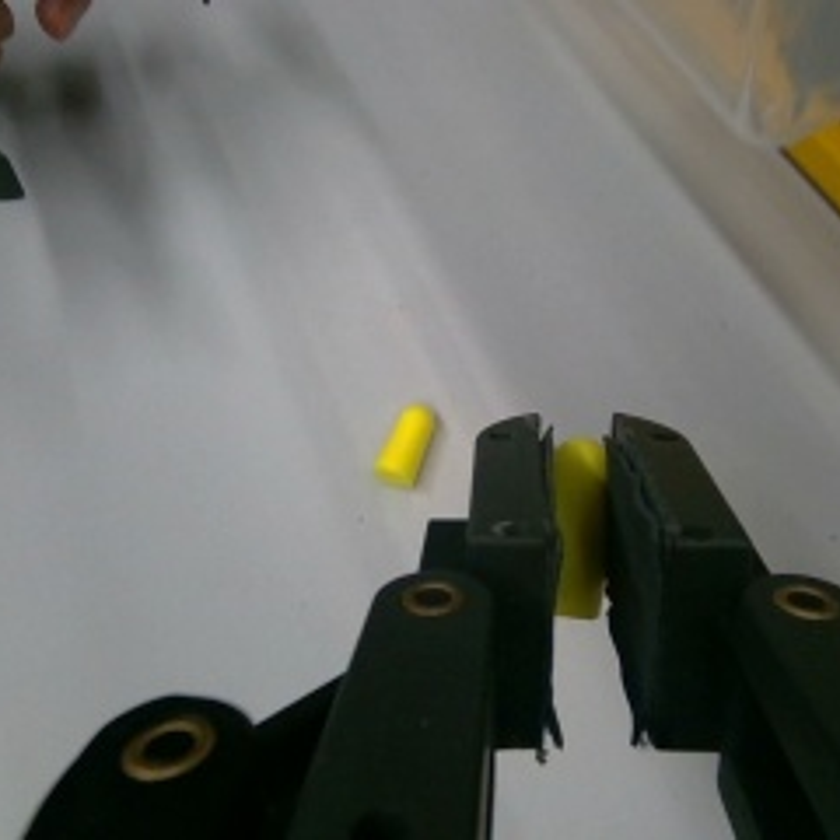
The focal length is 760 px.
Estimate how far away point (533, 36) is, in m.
0.305
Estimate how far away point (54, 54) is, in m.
0.336
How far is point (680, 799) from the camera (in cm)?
18.2
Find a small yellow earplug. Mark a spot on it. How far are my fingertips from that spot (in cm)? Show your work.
Where the fingertips would meet: pixel (559, 464), depth ≈ 11.2 cm
Small yellow earplug: pixel (579, 463), depth ≈ 9.2 cm
Forward = object depth − fingertip depth = 9.2 − 11.2 = -2.0 cm
Right of the fingertips ≈ 0.1 cm
Down from the fingertips ≈ -0.1 cm
Straight-line distance = √(forward² + right² + down²) = √((-2.0)² + 0.1² + (-0.1)²) = 2.0 cm
